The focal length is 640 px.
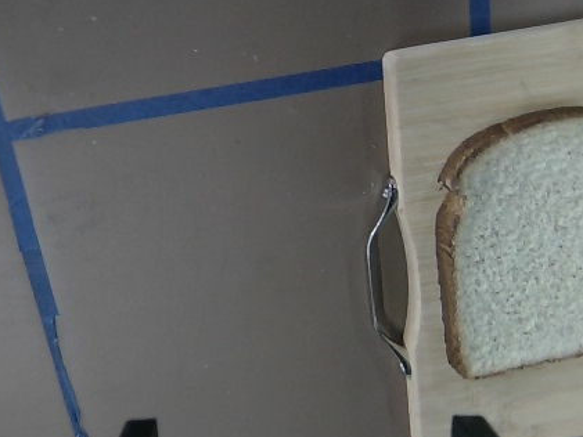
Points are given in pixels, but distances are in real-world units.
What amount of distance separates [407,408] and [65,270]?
21.3 cm

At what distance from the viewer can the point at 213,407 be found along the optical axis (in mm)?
371

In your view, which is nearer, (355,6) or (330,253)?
(355,6)

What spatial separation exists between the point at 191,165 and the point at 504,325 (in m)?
0.19

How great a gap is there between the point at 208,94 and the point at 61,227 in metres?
0.10

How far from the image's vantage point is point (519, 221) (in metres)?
0.33

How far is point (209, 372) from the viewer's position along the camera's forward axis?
36.3 centimetres

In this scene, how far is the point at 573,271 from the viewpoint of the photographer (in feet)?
1.15

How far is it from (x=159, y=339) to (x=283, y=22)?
0.594 ft

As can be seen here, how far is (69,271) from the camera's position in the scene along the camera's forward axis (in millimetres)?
332

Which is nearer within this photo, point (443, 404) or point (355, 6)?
point (355, 6)

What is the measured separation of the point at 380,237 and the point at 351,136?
58 mm

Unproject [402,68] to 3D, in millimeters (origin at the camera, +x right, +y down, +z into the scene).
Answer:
(52, -70, 301)

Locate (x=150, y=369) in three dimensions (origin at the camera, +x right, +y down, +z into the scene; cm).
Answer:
(-7.9, 8.5, 35.8)

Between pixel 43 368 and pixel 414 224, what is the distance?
21.6 centimetres

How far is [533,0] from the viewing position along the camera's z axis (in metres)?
0.31

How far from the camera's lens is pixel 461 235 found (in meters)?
0.32

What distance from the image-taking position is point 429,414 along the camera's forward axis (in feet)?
1.22

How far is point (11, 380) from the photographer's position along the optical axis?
1.149 ft

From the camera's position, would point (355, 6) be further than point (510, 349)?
No

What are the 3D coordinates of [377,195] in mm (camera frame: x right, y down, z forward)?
(45, -12, 338)

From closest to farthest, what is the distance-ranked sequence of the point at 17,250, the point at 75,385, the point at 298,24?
the point at 298,24
the point at 17,250
the point at 75,385

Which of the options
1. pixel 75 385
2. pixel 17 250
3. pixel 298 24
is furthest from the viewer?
pixel 75 385
